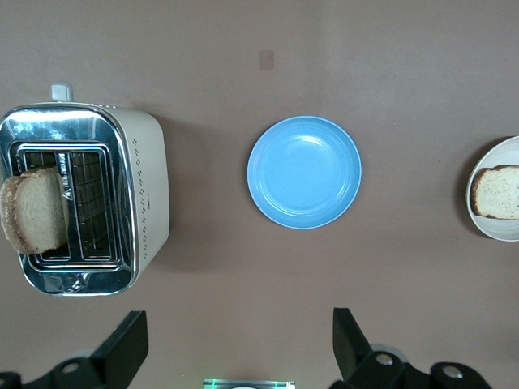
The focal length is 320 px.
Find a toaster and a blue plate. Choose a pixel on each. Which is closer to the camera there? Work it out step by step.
Toaster: at (85, 199), depth ≈ 40.6 cm
Blue plate: at (305, 172), depth ≈ 56.1 cm
Depths: 40.6 < 56.1
Closer to the camera: toaster
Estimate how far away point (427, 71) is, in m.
0.534
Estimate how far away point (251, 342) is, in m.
0.647
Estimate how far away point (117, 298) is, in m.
0.616
